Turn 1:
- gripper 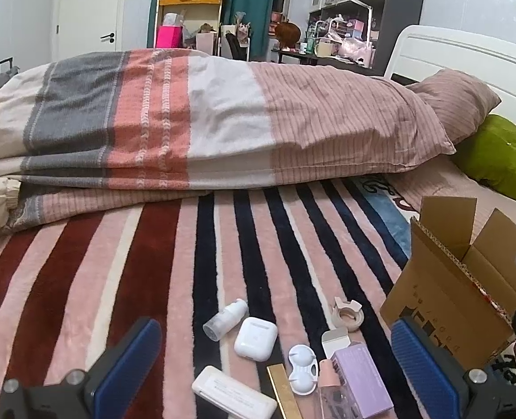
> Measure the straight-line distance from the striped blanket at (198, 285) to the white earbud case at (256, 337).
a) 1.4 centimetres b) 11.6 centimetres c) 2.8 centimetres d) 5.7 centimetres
b)
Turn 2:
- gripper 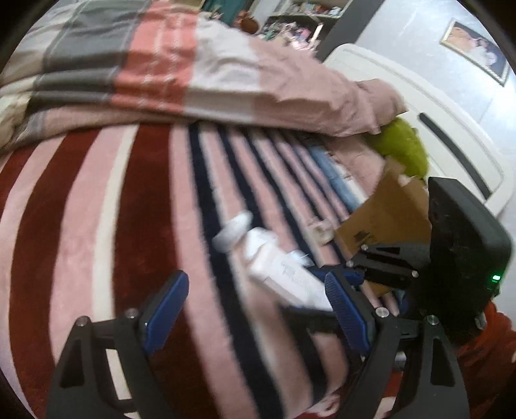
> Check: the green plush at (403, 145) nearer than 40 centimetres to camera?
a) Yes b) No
b)
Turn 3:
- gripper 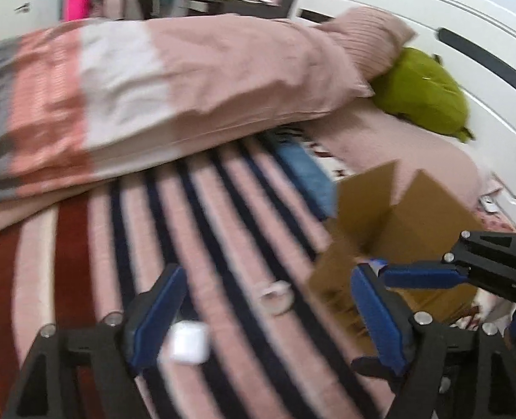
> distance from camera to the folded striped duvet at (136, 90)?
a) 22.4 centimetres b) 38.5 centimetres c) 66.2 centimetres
b)
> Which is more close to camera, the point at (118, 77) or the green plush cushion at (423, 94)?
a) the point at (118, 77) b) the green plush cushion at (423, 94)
a)
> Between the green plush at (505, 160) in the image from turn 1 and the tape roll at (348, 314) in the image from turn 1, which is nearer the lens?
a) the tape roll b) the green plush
a)
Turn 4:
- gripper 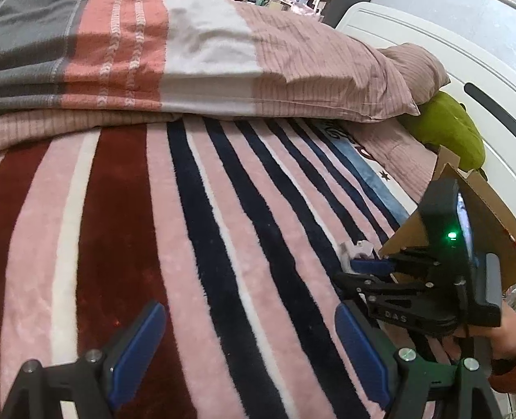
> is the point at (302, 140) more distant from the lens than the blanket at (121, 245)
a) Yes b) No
a)
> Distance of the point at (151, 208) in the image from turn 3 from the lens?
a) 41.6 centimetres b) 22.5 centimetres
a)
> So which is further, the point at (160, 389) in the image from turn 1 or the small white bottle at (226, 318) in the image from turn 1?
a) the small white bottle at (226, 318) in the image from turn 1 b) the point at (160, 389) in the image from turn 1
a)
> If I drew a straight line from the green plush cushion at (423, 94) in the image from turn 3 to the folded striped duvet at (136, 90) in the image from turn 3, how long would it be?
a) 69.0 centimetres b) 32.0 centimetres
a)
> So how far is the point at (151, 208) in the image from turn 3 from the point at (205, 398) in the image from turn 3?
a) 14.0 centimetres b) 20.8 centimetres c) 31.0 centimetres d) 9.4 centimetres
c)
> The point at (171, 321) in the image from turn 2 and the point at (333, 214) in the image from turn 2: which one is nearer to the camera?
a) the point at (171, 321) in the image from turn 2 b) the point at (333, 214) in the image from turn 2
a)
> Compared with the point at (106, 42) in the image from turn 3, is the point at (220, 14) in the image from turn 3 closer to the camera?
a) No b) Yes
a)
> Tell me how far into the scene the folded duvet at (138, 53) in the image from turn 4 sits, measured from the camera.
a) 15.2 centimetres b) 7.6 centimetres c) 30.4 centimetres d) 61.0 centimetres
c)
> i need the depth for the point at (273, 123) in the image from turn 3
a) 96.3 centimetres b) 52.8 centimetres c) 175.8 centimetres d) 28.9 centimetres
b)
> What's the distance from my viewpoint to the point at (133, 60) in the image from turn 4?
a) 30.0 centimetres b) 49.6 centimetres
a)
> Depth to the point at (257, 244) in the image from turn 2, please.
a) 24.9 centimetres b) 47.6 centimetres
a)
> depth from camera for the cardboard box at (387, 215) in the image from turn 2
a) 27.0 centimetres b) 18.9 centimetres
a)
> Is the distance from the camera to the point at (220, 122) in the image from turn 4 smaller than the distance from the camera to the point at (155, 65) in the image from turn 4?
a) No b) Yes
a)
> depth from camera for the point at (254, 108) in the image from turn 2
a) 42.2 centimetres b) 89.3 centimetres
a)
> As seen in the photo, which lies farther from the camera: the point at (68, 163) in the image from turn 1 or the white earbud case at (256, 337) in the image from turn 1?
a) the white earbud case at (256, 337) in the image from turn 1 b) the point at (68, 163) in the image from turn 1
b)
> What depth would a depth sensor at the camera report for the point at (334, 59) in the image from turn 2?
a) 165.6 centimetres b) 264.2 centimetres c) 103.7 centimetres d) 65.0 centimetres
c)
